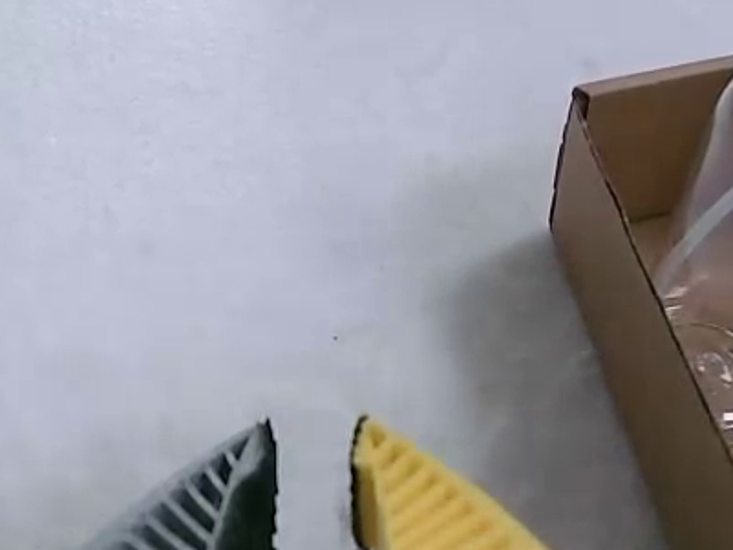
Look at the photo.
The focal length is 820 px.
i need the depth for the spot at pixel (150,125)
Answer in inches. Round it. 10
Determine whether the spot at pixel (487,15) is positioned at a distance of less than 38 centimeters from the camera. yes
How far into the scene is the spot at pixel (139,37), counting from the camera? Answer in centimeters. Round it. 28
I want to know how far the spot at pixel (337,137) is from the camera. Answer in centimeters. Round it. 25
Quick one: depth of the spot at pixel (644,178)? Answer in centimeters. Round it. 21
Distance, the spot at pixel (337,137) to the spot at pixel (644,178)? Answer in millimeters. 90
